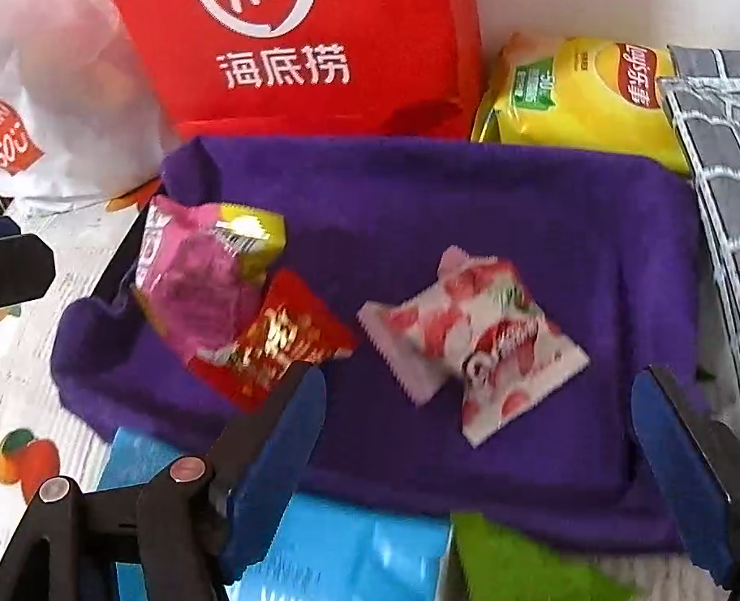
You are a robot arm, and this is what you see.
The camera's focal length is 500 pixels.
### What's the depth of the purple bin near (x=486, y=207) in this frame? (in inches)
~11.3 inches

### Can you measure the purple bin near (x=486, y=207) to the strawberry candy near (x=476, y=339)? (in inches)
~4.1 inches

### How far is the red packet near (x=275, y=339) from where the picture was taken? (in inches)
~9.4 inches

